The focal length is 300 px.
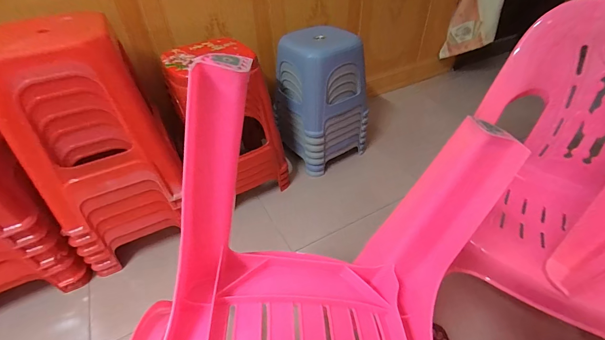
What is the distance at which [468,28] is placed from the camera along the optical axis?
1.534 metres

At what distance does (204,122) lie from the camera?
12.06 inches

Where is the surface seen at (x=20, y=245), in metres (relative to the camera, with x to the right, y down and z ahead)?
(-0.713, 0.191, 0.765)

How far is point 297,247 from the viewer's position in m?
1.000

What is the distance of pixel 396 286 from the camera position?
1.488 ft

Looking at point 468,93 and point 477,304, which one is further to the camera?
point 468,93

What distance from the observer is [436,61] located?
5.748ft

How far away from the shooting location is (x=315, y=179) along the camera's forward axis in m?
1.223

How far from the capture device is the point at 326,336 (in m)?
0.393

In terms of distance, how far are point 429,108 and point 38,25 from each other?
74.79 inches

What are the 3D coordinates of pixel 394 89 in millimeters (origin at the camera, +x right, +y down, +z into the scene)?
(562, -496, 1850)

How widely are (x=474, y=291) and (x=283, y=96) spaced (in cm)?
87.6

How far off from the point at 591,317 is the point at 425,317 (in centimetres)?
37.2

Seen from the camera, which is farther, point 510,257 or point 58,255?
point 58,255

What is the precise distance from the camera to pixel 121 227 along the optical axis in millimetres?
905

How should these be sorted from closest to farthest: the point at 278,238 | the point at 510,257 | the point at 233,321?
the point at 233,321, the point at 510,257, the point at 278,238

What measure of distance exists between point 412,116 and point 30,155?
1.883 metres

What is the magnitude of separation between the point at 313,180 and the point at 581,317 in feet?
2.761

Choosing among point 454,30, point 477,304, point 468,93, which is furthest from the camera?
point 468,93

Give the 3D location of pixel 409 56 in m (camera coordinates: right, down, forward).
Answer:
(0.599, -0.637, 1.693)

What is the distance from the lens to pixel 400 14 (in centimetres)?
152.6

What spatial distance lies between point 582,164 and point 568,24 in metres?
0.331
